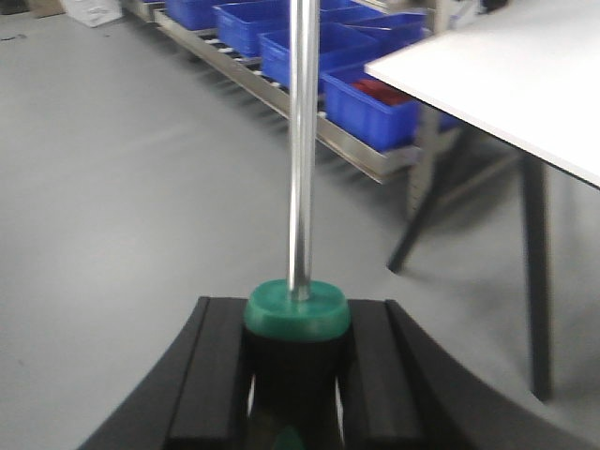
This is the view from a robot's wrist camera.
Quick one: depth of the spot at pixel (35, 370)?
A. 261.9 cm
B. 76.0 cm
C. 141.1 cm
C. 141.1 cm
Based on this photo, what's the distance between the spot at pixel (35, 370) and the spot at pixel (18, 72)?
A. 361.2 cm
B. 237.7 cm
B. 237.7 cm
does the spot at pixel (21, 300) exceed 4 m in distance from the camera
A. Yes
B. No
B. No
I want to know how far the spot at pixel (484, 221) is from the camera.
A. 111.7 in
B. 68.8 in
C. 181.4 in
B. 68.8 in
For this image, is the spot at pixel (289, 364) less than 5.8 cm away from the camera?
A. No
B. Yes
A. No
